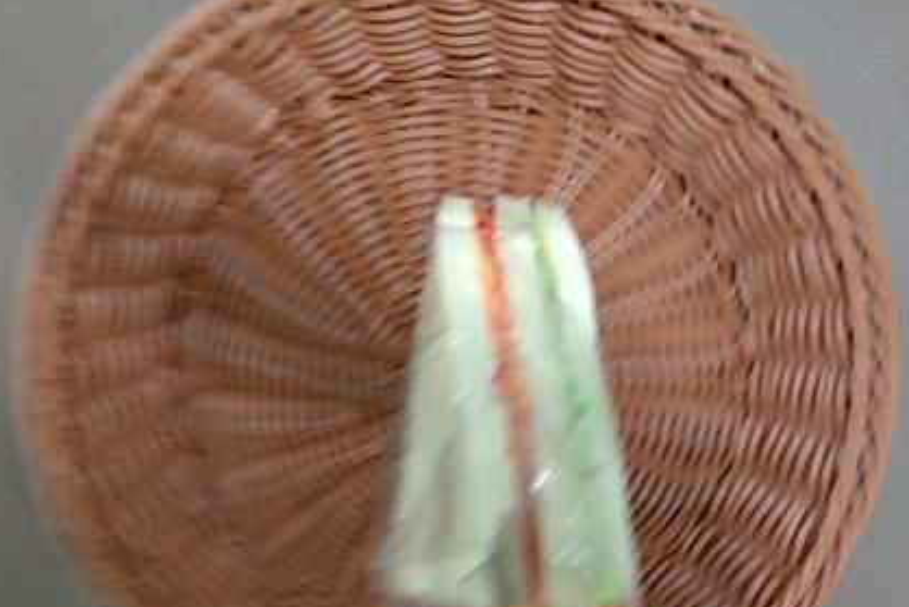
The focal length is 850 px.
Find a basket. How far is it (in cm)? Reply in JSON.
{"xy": [229, 262], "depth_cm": 31.6}
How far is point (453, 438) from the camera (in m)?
0.243
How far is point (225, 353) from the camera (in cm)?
32.3
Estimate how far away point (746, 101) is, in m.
0.264
